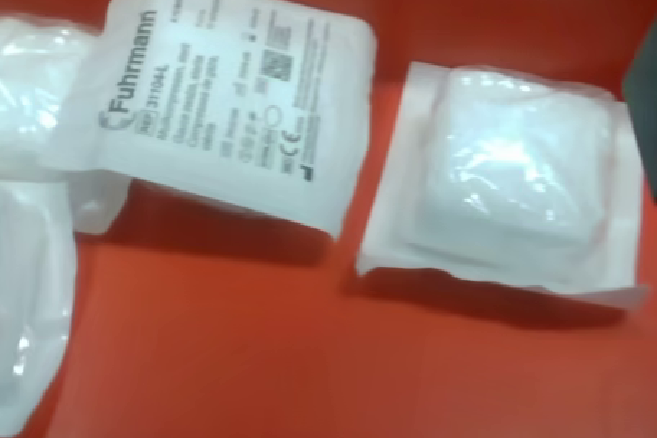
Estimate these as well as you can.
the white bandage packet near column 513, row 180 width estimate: 7.1 centimeters
